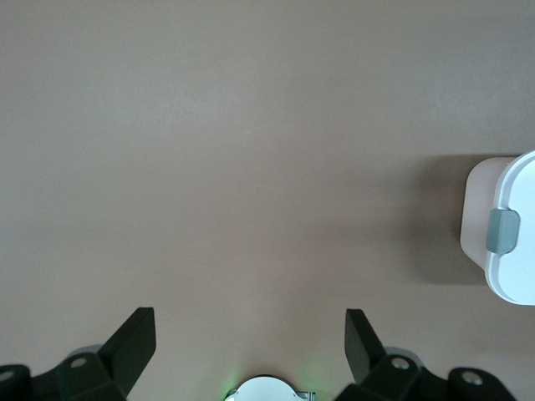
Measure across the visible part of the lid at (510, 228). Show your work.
Actual size ≈ 20.6 cm
Edge pixels: (510, 164), (510, 301)
Size in the image = 301 - 164 = 137 px
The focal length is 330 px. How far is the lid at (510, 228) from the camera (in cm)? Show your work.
Depth = focal length × actual size / size in the image = 330 × 20.6 / 137 = 49.6 cm
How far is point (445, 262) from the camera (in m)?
0.64
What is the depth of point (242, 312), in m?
0.69
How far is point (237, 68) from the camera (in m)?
0.58
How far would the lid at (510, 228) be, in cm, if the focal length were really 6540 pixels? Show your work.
Depth = focal length × actual size / size in the image = 6540 × 20.6 / 137 = 983.4 cm
